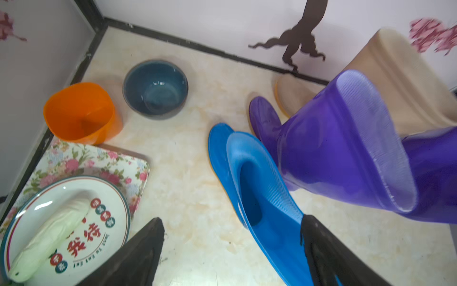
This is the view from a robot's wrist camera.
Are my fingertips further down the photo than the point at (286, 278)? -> No.
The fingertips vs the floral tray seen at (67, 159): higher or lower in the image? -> In the image, the fingertips appear lower than the floral tray seen at (67, 159).
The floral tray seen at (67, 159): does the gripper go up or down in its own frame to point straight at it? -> Go down.
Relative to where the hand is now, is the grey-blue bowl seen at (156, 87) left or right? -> Confirmed: left.
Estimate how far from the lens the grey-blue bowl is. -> Estimated at 41.3 centimeters.
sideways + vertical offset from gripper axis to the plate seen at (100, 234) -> You'd move 25.9 centimeters to the left and 21.9 centimeters down.
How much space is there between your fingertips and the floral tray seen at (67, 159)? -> That's about 43.9 centimeters.
